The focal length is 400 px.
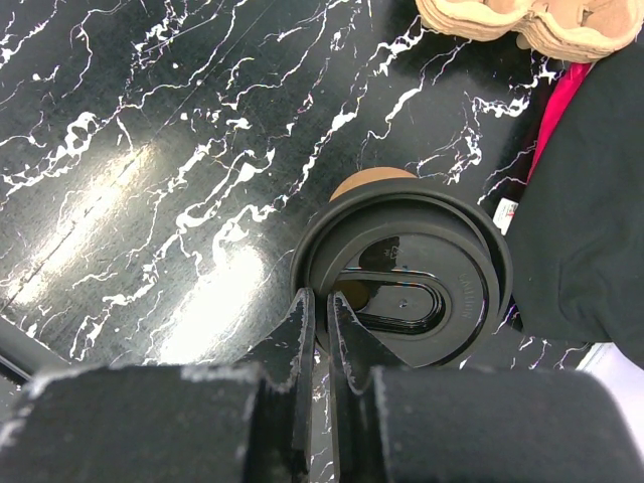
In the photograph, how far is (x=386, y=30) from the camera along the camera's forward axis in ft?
1.320

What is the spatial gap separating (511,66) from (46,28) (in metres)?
0.464

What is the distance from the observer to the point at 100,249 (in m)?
0.378

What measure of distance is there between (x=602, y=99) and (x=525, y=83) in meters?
0.078

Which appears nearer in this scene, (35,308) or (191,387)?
(191,387)

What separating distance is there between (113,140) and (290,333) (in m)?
0.360

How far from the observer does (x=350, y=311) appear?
0.379 feet

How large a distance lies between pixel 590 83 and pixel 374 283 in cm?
37.5

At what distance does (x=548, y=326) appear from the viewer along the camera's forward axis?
404mm

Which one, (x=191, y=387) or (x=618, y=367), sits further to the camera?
(x=618, y=367)

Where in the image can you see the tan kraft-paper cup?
(374, 175)

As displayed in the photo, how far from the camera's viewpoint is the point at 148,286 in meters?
0.386

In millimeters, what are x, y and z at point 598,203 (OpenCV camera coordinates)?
(265, -41, 380)

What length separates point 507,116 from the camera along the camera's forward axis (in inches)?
16.67

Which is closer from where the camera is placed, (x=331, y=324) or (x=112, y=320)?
(x=331, y=324)

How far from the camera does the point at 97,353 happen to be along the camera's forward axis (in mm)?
383

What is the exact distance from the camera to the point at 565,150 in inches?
14.95

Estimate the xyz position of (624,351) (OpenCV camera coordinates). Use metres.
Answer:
(0.313, 0.111, 0.408)

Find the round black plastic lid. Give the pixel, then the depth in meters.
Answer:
[403,263], 0.143 meters
